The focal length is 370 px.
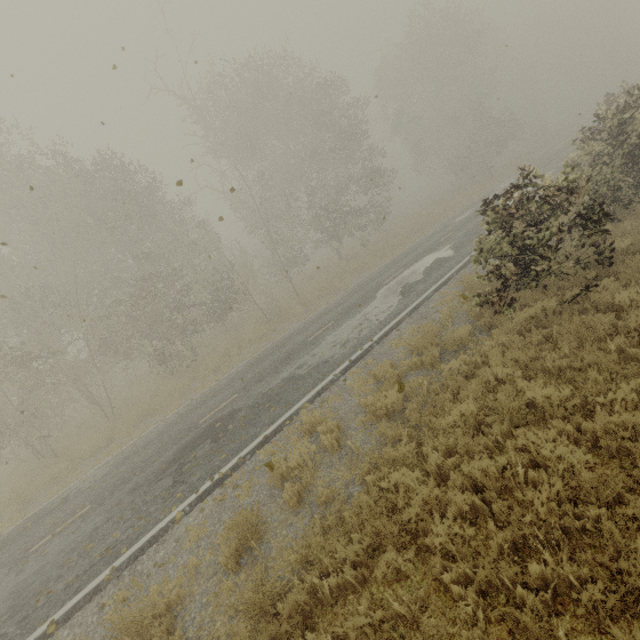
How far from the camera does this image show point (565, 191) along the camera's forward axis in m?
8.04

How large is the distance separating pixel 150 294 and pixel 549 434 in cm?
1876

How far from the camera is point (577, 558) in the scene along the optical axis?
3.89 m

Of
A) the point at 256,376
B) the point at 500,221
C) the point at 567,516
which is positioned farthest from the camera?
the point at 256,376

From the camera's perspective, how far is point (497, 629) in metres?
3.67

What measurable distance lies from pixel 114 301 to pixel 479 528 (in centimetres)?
2024

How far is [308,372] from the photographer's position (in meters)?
11.6

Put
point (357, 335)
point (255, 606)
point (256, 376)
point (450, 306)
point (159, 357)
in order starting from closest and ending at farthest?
point (255, 606), point (450, 306), point (357, 335), point (256, 376), point (159, 357)

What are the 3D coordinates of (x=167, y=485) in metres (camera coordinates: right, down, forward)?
(-3.79, 4.12, 9.11)

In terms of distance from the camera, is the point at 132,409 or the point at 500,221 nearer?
the point at 500,221

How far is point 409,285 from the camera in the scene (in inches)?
588

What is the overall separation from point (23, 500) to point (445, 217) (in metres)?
28.9

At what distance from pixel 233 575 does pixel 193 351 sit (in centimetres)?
1962

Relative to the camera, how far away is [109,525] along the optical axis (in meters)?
8.65

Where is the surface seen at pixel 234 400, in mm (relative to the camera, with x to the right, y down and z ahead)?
(-2844, 2704, 12236)

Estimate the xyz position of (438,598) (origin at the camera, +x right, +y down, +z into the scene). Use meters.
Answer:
(1.37, 3.23, 4.20)

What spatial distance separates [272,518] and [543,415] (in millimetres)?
4952

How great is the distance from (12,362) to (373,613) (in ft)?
62.9

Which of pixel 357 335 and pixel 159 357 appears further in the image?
pixel 159 357

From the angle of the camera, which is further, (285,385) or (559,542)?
(285,385)

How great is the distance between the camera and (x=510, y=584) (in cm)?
368

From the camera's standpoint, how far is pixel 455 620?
12.9ft
